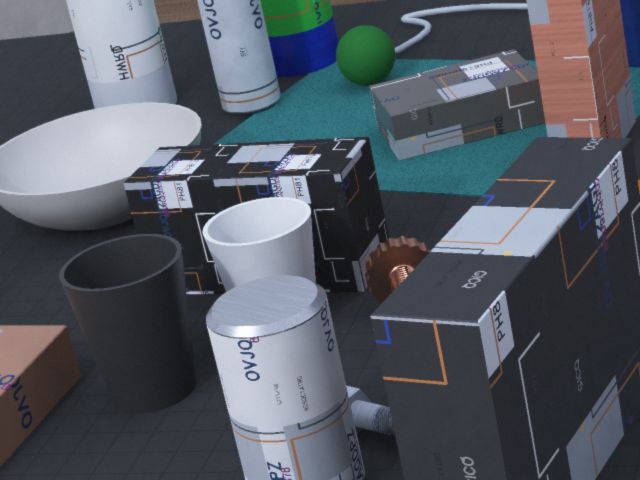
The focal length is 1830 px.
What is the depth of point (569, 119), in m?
1.34
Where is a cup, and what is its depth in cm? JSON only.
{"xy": [135, 318], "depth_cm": 111.6}
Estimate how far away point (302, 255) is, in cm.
117.7
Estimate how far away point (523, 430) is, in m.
0.90
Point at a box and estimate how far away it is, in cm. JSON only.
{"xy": [458, 104], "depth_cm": 143.7}
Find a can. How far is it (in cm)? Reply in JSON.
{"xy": [284, 381], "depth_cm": 96.5}
